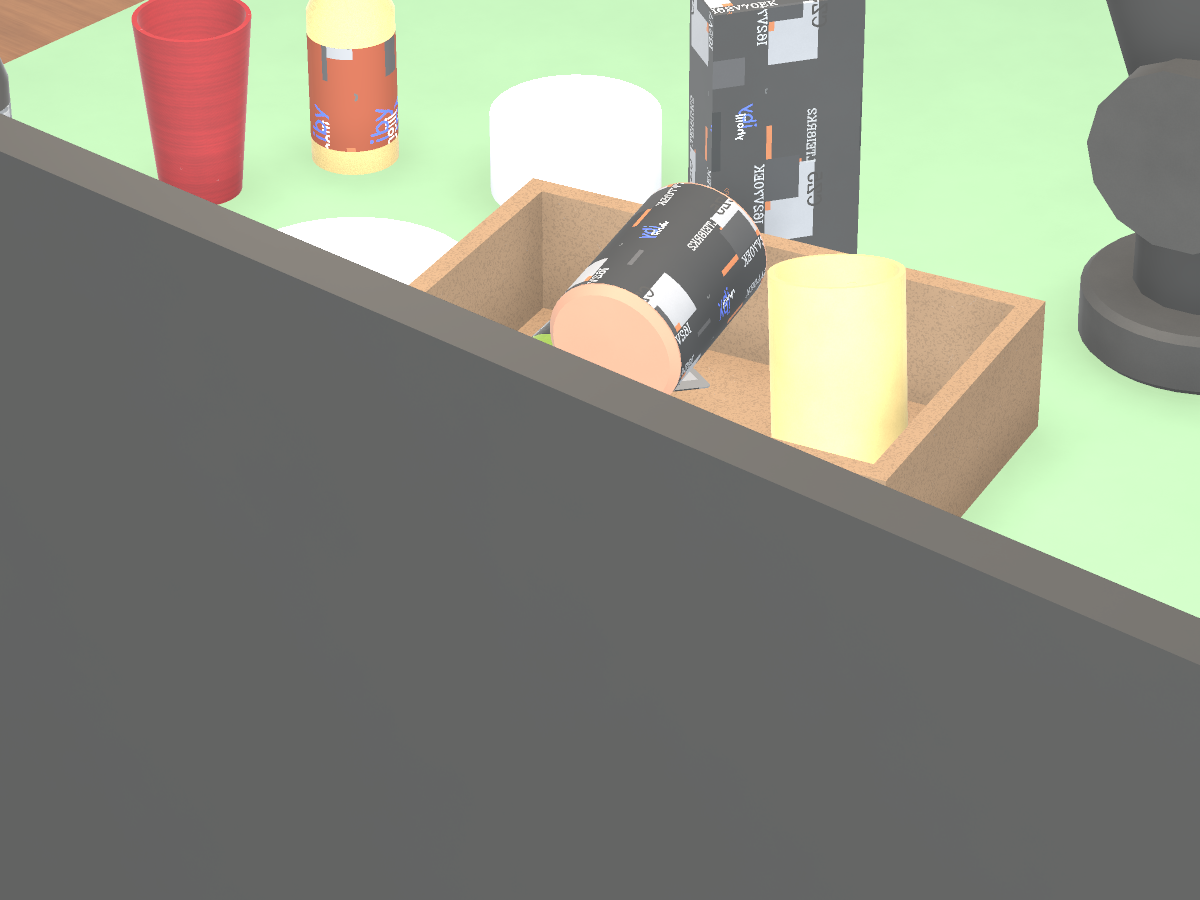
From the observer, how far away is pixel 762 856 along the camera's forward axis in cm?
131.7

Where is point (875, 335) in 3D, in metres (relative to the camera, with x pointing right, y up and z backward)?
(0.136, 0.057, -2.062)

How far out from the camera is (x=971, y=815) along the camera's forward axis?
1.246 metres

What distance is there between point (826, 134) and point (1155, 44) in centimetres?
18.7

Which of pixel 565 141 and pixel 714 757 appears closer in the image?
pixel 714 757

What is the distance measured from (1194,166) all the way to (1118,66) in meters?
0.410

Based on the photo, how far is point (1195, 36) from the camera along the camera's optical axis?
2.142 metres

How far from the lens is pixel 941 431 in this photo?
2.049 m

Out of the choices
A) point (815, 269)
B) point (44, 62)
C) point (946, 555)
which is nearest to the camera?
point (946, 555)

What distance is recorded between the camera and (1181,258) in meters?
2.203

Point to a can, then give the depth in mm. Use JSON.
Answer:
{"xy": [663, 286], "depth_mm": 2089}

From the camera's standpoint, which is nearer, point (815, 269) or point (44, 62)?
point (815, 269)

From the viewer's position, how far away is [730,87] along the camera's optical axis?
2.194 meters

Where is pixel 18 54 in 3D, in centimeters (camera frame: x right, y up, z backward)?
(-59.5, 40.5, -426.3)

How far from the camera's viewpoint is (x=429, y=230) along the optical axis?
2335 mm

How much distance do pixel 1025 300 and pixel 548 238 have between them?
10.89 inches

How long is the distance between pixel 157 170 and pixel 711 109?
375mm

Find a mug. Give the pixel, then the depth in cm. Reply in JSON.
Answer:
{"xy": [838, 353], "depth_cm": 206.0}

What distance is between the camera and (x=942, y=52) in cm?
257.1
